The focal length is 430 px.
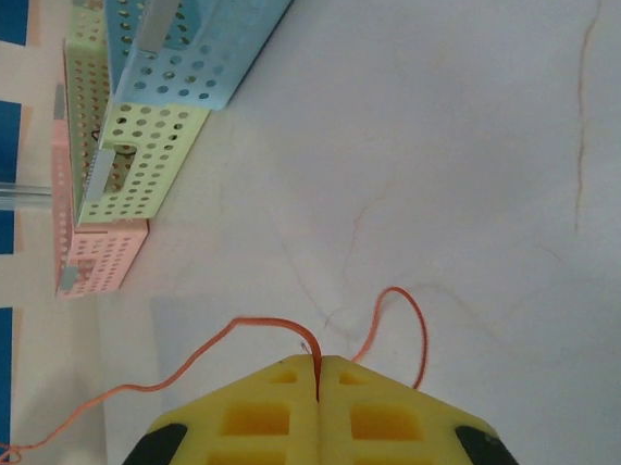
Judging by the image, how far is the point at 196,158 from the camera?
39.4cm

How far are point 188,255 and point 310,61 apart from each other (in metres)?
0.231

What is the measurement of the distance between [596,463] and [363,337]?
10.3cm

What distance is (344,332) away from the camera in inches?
8.72

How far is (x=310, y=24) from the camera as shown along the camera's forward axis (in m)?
0.249

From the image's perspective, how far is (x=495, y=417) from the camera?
0.149m

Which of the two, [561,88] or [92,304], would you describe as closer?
[561,88]

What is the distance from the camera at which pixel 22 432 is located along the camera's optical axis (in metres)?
0.731

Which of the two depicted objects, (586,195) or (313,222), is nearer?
(586,195)

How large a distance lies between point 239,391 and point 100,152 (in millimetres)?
335

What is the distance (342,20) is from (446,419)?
214 millimetres

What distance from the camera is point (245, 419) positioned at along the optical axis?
73 millimetres

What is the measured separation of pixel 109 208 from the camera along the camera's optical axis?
44.4 centimetres

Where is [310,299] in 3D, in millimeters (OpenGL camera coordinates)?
(0, -38, -247)

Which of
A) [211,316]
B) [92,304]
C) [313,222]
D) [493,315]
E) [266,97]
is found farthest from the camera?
[92,304]

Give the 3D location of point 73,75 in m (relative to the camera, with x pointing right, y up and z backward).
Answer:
(-0.304, 0.201, -0.542)

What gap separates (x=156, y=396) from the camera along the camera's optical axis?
1.600ft
